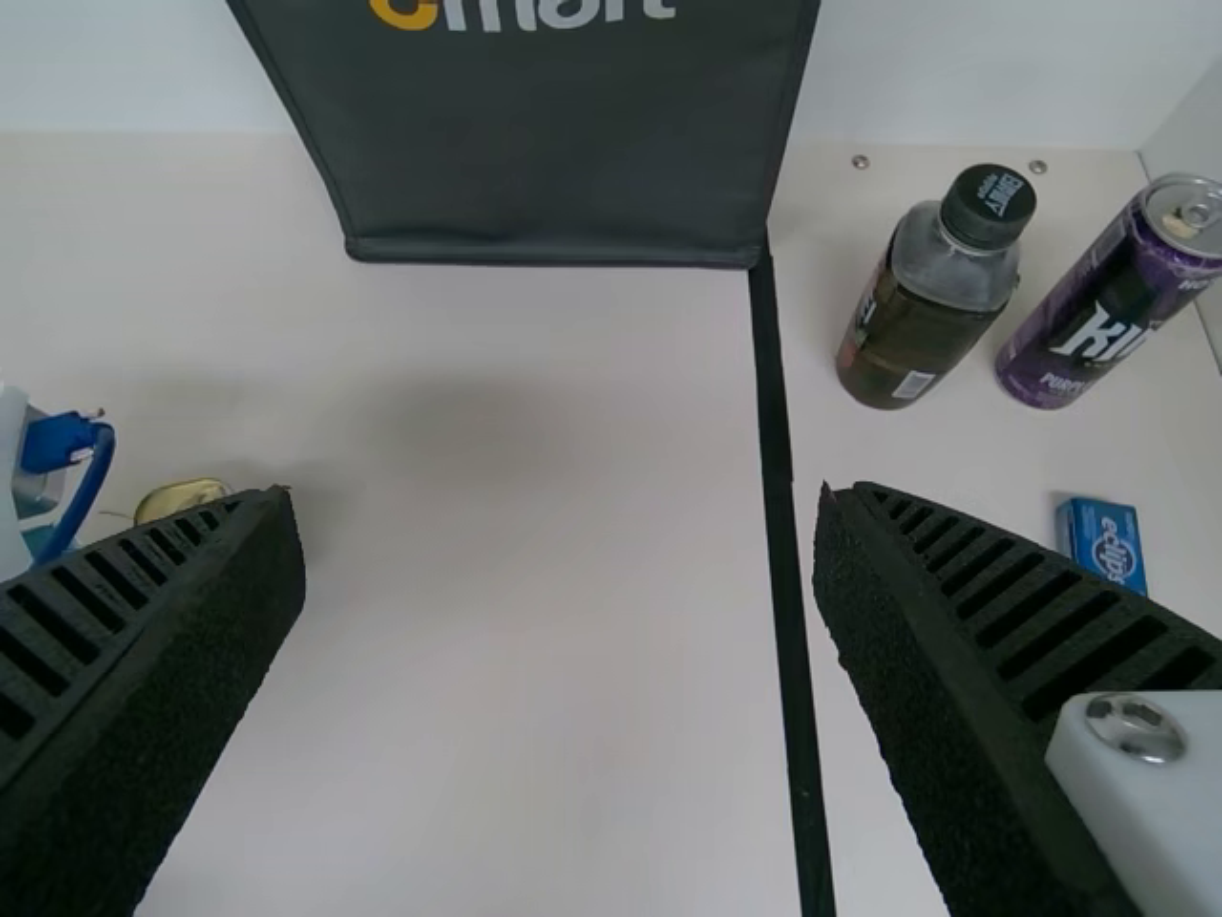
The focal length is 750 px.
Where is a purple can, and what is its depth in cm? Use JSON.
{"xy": [1117, 289], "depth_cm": 39.6}
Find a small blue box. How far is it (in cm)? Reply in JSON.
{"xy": [1104, 541], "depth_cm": 43.7}
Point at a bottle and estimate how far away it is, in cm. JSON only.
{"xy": [925, 297], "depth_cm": 39.0}
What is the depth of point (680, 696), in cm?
41.9
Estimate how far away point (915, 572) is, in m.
0.089
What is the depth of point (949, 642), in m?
0.078
